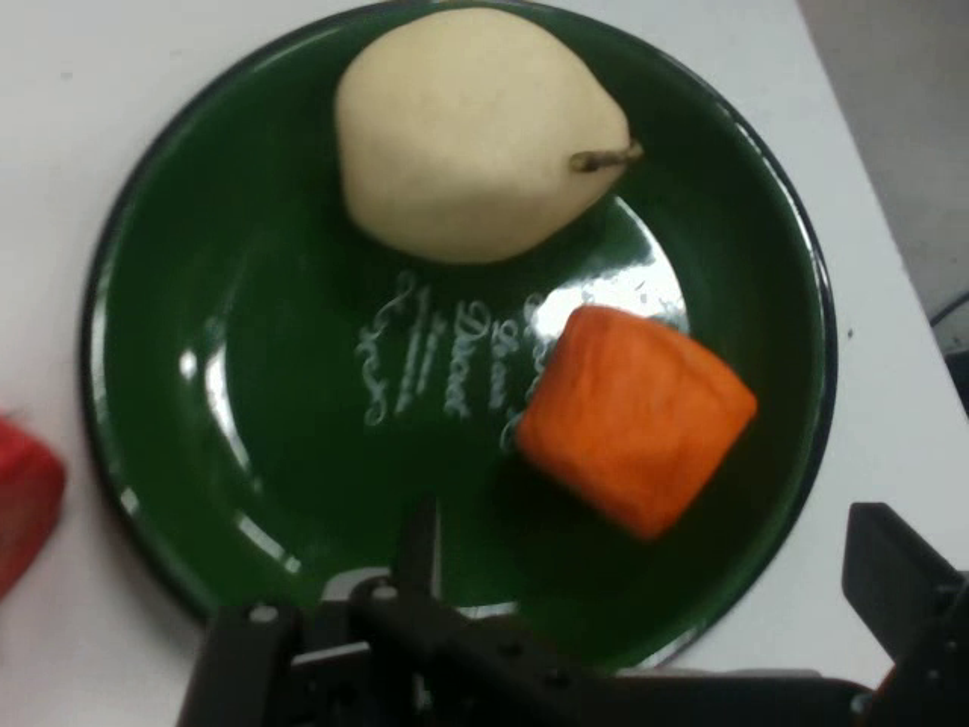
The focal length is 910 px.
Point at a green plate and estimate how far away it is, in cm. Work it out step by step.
Position in the image: (291, 377)
Edge pixels: (92, 273), (834, 369)
Apparent size = √((834 - 92)² + (369 - 273)²) = 748 px
Physical size ≈ 22.8 cm
Distance from the camera = focal length × physical size / apparent size = 910 × 22.8 / 748 = 27.7 cm
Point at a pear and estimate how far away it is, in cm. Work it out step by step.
Position in the image: (482, 137)
Edge pixels: (358, 225), (570, 52)
Apparent size = √((570 - 358)² + (225 - 52)²) = 274 px
Physical size ≈ 8.5 cm
Distance from the camera = focal length × physical size / apparent size = 910 × 8.5 / 274 = 28.2 cm
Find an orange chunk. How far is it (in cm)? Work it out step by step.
Position in the image: (633, 417)
Edge pixels: (550, 359), (713, 472)
Apparent size = √((713 - 550)² + (472 - 359)²) = 198 px
Physical size ≈ 5.5 cm
Distance from the camera = focal length × physical size / apparent size = 910 × 5.5 / 198 = 25.3 cm
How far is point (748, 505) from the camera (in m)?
0.27
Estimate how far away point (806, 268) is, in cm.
29.1
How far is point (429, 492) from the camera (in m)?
0.29
